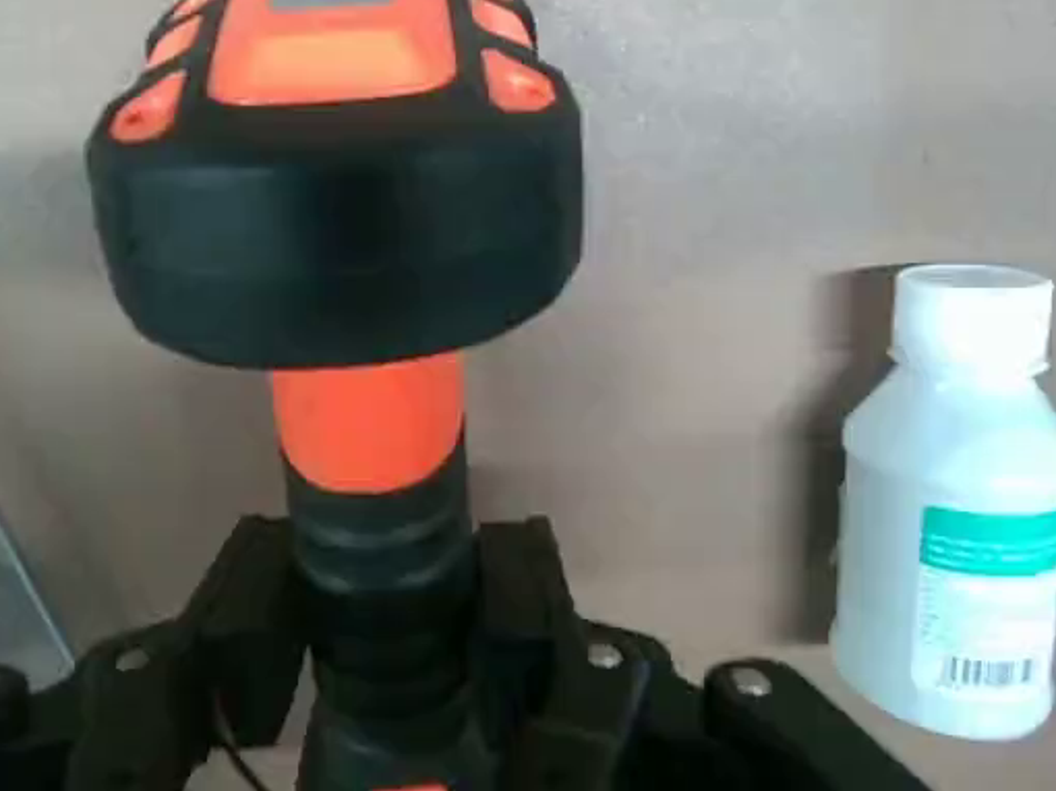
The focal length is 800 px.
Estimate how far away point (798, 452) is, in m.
0.204
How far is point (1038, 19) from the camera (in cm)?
18.1
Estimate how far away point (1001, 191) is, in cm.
19.0
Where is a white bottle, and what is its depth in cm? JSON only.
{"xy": [968, 506], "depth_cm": 16.4}
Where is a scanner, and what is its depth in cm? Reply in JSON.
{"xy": [346, 152], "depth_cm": 8.0}
